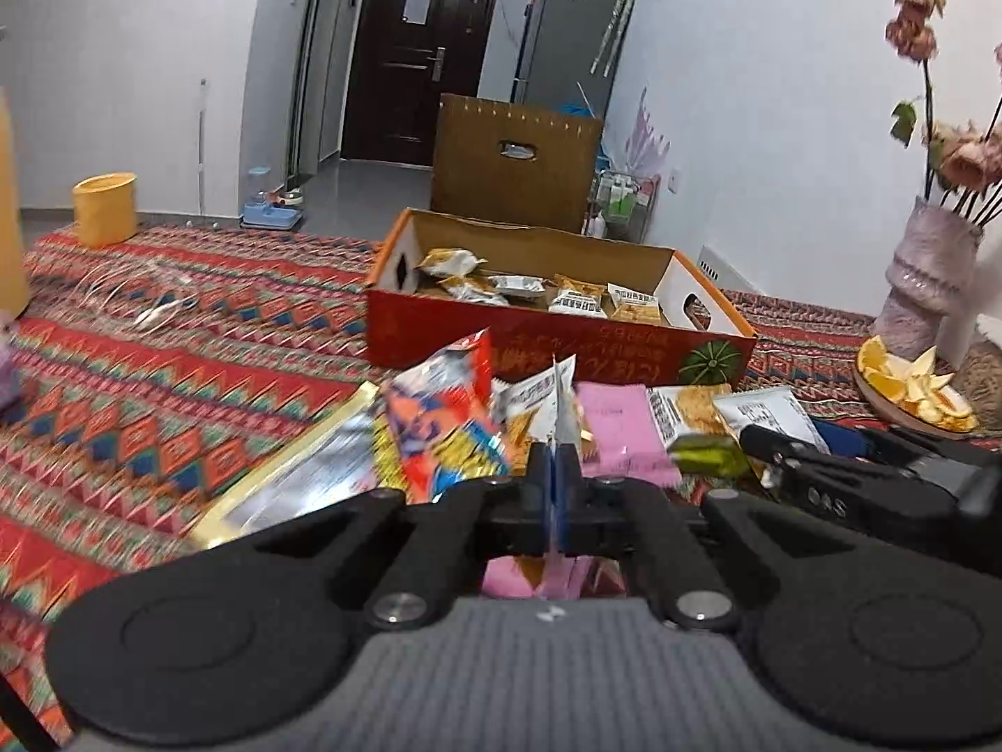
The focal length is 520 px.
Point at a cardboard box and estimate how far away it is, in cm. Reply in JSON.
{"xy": [505, 163], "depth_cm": 118.5}
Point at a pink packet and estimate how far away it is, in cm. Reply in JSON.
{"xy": [618, 411], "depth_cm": 34.0}
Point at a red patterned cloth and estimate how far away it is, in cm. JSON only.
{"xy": [122, 437], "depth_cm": 25.3}
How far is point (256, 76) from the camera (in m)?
2.211
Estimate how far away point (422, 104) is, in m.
4.298
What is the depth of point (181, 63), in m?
1.926
